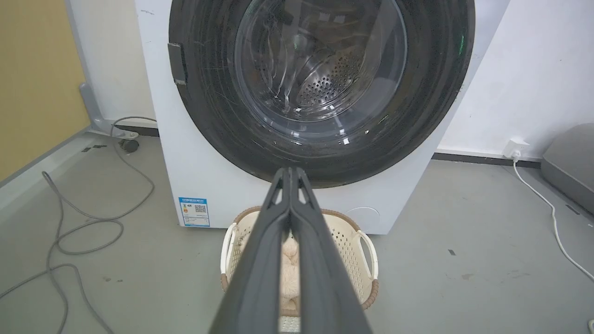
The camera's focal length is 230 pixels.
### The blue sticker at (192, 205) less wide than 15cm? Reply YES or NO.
YES

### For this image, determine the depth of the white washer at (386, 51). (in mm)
The white washer at (386, 51) sits about 428mm away.

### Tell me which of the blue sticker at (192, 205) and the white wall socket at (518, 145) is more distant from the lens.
the white wall socket

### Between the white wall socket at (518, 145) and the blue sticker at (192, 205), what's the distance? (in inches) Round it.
Best guess: 61in.

